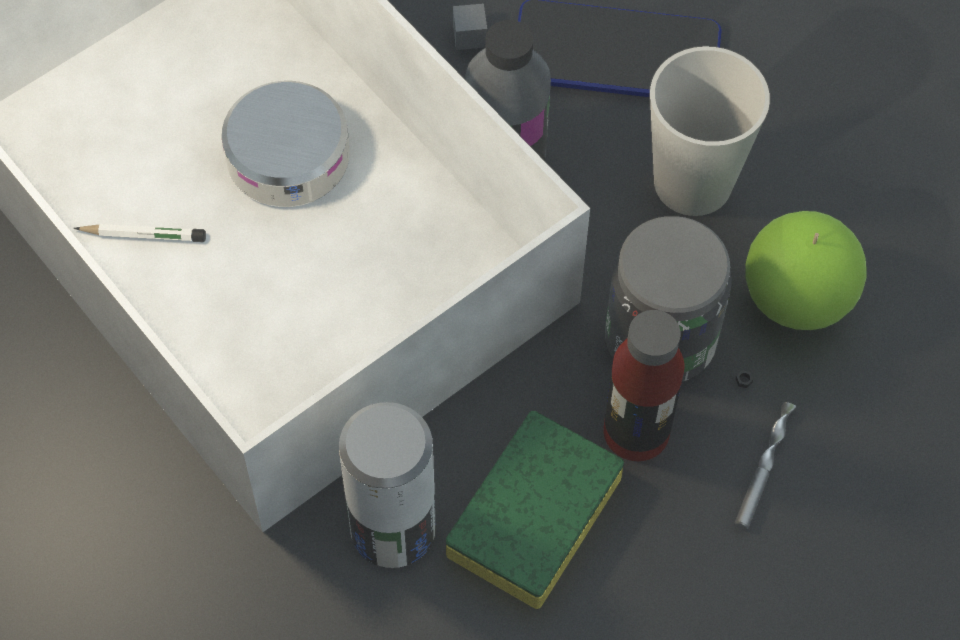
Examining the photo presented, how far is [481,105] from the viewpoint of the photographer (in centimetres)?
122.3

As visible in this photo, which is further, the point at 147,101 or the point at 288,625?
the point at 147,101

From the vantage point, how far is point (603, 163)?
134.5 cm

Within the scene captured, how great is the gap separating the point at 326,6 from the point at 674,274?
13.09 inches

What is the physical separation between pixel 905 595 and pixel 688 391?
0.617 feet

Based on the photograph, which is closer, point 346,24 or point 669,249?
point 669,249

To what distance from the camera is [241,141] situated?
4.286 ft

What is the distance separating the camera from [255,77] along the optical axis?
4.506 ft

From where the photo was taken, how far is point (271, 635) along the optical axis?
3.885ft

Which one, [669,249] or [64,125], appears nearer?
[669,249]

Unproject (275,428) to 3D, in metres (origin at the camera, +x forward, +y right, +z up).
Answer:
(1.117, -0.117, -0.062)

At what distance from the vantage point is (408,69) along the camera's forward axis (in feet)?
4.22

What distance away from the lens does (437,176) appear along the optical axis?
1336 millimetres

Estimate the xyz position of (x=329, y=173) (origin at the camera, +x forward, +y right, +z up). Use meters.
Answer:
(1.306, -0.101, 0.098)

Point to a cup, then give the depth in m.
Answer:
(704, 111), 1.312 m

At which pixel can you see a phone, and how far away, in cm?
(610, 43), 138.3 cm

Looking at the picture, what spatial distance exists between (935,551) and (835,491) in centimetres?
7.1

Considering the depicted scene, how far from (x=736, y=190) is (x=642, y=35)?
0.453 feet

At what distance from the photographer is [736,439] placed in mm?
1247
